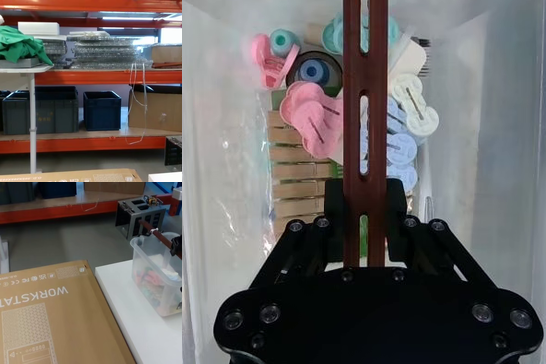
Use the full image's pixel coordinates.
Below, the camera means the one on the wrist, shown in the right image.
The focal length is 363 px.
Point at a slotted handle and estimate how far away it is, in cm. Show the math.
Location: (367, 69)
Opposite edges: (344, 99), (387, 99)
Apparent size = 387 - 344 = 43 px
Actual size ~ 1.8 cm
Depth = focal length * actual size / apparent size = 363 * 1.8 / 43 = 15.2 cm
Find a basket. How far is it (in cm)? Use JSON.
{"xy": [184, 161], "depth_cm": 20.5}
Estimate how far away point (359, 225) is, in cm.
16.5
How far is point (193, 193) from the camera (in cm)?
21.6
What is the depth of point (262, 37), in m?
0.30
